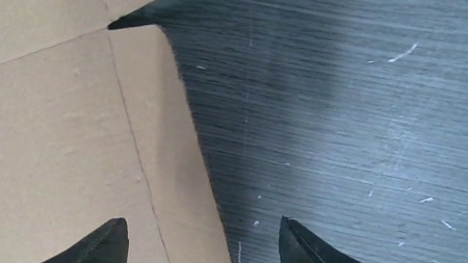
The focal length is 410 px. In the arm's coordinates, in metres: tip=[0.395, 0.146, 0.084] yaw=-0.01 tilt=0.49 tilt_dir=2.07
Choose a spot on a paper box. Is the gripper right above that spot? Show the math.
Paper box: pixel (34, 124)
Going straight down, the gripper lands at: (236, 152)
Offset right in the image: about -0.108 m
Offset up in the image: about 0.011 m
Image right, in the arm's axes = (cos(yaw), sin(yaw)) = (cos(-0.01), sin(-0.01)) = (1.000, -0.010)
Image up, in the arm's axes = (-sin(yaw), cos(yaw)) = (0.010, 1.000)
Move = offset right * image right + offset up * image up = -0.108 * (1.000, -0.010) + 0.011 * (0.010, 1.000) = (-0.108, 0.012) m
Target = tip + move = (0.395, 0.146) + (-0.108, 0.012) = (0.287, 0.158) m
Distance to move = sqrt((-0.108)^2 + 0.012^2) = 0.109 m
Lined up (within 0.02 m)? 0.109 >= 0.02, so no
